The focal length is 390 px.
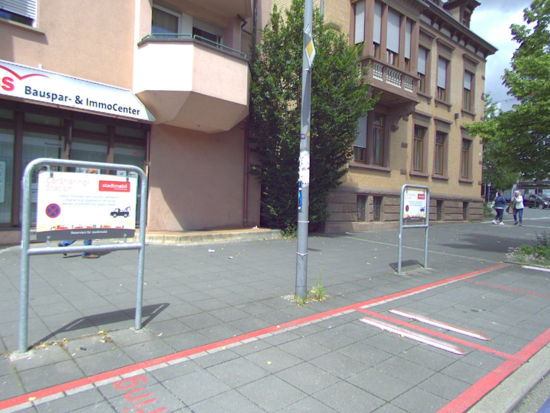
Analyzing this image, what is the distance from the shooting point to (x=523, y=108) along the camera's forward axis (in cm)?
937

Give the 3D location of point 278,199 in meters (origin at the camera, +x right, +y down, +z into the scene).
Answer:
(0.10, -0.21, 12.70)

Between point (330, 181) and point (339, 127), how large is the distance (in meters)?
1.95

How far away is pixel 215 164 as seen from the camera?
1165cm

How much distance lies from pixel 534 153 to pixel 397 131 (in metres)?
5.73

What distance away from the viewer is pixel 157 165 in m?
10.3

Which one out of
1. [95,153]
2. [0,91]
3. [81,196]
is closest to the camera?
[81,196]

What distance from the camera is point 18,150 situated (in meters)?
8.08

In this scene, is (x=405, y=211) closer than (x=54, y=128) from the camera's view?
Yes

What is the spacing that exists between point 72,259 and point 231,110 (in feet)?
17.4

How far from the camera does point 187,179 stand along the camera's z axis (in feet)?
36.1

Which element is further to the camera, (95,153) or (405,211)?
(95,153)

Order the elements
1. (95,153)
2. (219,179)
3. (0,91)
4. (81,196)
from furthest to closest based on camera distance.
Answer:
(219,179), (95,153), (0,91), (81,196)

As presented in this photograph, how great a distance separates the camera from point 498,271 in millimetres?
8107

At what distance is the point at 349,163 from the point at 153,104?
7.42 meters

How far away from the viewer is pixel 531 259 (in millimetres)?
9314

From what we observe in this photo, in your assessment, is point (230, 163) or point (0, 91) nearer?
point (0, 91)

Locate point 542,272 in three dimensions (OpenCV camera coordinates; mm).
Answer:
(5320, 1252, 8260)

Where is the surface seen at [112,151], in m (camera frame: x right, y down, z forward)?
(-4.06, -1.31, 9.59)

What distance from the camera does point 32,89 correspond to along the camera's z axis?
758cm

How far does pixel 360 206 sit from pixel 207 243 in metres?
7.37

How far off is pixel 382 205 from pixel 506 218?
11.8 meters

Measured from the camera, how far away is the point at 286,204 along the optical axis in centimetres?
1226
